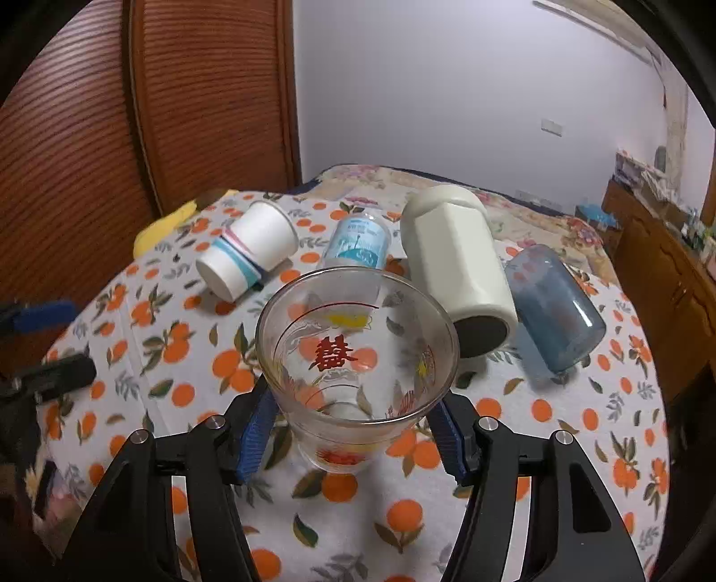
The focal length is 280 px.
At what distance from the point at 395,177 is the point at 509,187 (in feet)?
3.639

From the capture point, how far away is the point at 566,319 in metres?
0.152

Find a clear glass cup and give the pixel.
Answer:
[353, 371]

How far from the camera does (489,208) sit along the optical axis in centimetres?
98.7

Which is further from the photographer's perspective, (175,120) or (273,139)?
(273,139)

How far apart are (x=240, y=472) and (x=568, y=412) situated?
0.720 feet

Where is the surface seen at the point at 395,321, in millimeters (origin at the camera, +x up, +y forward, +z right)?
(-10, 109, 18)

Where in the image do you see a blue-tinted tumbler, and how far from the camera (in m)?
(555, 308), 0.163 m

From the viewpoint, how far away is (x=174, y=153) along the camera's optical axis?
0.595 m

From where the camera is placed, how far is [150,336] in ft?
0.656

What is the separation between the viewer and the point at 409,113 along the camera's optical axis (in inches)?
61.89

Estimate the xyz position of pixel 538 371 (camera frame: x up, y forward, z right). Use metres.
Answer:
(-0.060, 0.177, 0.150)

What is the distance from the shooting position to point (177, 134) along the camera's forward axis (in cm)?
57.7

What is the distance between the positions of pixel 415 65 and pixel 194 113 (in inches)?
59.12

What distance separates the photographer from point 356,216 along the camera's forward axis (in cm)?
24.0

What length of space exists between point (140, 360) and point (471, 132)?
6.660 ft

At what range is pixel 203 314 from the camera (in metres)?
0.222

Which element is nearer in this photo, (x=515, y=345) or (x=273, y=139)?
(x=515, y=345)

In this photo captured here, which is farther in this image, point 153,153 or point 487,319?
point 153,153
